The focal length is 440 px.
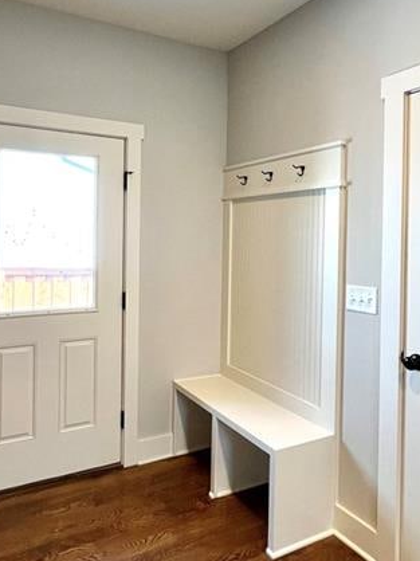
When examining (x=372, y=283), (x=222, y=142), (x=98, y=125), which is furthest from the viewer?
(x=222, y=142)

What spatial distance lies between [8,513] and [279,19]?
10.1 feet

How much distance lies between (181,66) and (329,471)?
2.48 meters

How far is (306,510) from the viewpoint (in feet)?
7.24

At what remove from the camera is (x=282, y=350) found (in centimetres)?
256

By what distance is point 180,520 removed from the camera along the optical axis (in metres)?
2.32

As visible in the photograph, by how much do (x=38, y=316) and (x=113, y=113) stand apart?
127 cm

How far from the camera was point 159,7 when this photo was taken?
7.48ft

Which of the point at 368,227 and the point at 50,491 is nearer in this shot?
the point at 368,227

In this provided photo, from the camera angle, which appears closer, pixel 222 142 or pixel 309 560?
pixel 309 560

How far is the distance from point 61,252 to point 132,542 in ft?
4.88

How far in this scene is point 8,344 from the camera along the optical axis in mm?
2352

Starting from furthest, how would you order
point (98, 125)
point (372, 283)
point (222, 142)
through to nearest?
1. point (222, 142)
2. point (98, 125)
3. point (372, 283)

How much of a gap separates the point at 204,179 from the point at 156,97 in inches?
24.4

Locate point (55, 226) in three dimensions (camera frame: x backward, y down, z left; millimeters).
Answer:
(-2407, -322, 888)

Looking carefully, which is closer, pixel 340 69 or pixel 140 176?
pixel 340 69

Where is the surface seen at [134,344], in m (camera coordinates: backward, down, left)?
(-2.73, 0.38, 0.48)

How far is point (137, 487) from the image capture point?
2579 millimetres

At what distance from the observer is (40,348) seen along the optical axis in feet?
8.04

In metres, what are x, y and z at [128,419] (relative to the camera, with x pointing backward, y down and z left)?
(-2.76, 0.84, 0.52)

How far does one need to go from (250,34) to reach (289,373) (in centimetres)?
206

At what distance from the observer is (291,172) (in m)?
2.41

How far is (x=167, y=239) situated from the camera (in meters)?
2.81
